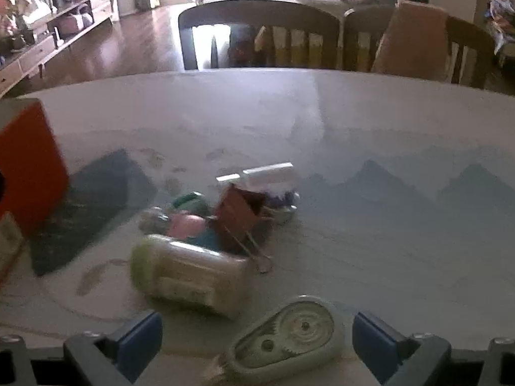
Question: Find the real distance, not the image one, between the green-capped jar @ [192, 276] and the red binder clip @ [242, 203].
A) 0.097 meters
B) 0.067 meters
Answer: B) 0.067 meters

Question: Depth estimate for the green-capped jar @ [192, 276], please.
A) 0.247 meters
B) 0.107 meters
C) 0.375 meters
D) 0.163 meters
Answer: A) 0.247 meters

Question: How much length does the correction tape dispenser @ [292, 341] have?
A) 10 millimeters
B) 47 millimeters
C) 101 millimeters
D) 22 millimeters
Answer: C) 101 millimeters

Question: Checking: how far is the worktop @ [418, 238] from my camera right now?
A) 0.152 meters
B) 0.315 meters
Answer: B) 0.315 meters

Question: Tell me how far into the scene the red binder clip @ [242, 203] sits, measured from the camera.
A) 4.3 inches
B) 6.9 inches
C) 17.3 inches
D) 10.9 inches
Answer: D) 10.9 inches

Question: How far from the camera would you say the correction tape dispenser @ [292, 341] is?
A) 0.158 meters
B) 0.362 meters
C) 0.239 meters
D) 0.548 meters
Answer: C) 0.239 meters

